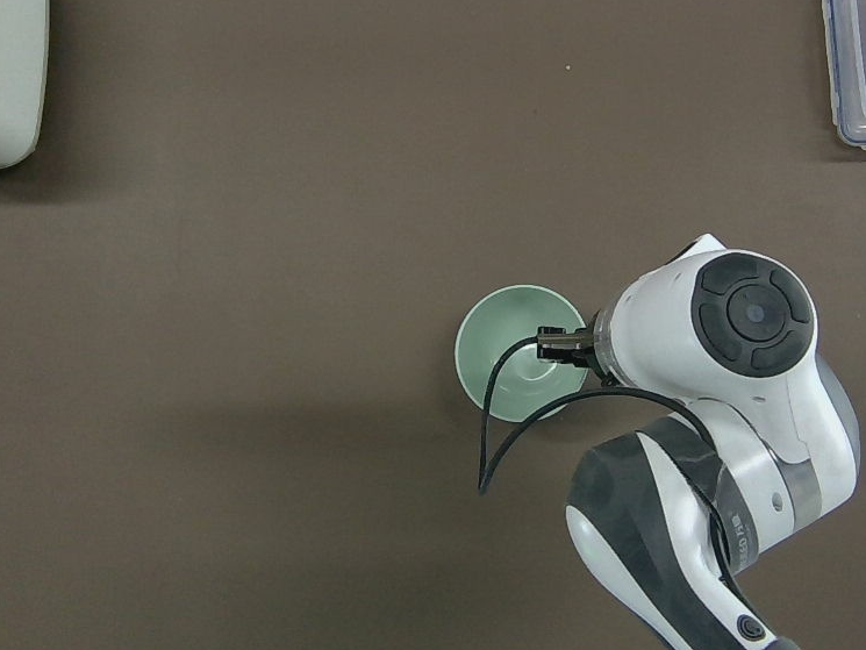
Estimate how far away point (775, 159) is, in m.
0.876
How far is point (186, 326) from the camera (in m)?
0.848
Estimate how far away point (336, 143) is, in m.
0.880
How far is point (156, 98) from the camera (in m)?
0.882
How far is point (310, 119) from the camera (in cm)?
88.1
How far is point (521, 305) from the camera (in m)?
0.819
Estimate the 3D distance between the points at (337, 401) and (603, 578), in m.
0.469
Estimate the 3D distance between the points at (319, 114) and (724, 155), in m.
0.450
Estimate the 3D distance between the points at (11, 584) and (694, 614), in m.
0.757
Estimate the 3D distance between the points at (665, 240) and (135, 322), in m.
0.575
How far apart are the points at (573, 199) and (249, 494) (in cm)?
46.7
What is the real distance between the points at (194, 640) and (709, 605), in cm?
62.9
